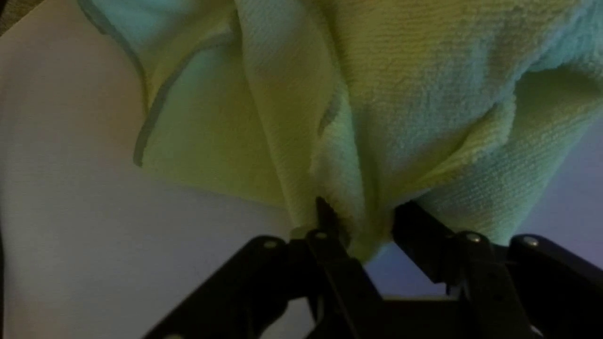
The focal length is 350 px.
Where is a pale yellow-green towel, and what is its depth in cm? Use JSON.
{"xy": [438, 108], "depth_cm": 12.8}
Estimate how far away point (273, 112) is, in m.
0.17
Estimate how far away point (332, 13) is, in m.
0.15
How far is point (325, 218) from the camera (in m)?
0.14
